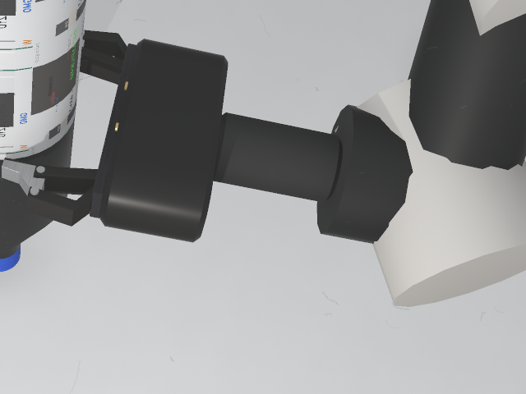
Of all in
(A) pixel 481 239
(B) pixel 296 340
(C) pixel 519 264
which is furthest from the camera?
(B) pixel 296 340

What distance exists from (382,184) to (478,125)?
6.2 centimetres

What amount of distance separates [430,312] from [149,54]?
0.29 m

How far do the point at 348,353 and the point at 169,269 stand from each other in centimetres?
14.5

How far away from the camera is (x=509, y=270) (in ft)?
1.85

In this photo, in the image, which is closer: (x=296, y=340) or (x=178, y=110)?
(x=178, y=110)

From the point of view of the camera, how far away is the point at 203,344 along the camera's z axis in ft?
2.15

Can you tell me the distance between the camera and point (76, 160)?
2.293 feet

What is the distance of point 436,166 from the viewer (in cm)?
51.8

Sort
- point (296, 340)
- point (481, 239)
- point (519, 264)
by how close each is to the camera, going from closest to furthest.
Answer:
point (481, 239) < point (519, 264) < point (296, 340)

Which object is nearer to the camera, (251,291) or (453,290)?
(453,290)

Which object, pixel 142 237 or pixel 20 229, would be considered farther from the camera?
pixel 142 237

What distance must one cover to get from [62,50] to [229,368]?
282 mm

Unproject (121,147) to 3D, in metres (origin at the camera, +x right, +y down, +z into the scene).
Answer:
(-0.078, -0.027, 0.499)

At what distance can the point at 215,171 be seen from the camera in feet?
1.75

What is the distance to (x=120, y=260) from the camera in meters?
0.67

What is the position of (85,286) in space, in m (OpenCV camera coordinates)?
(-0.130, 0.065, 0.664)

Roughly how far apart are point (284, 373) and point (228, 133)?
0.21m

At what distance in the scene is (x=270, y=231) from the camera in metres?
0.69

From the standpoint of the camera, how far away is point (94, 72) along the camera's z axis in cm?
56.8

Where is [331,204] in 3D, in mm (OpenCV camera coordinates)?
(41, 5, 544)

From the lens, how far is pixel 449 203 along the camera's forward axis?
0.51 m

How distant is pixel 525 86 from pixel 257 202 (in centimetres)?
25.5
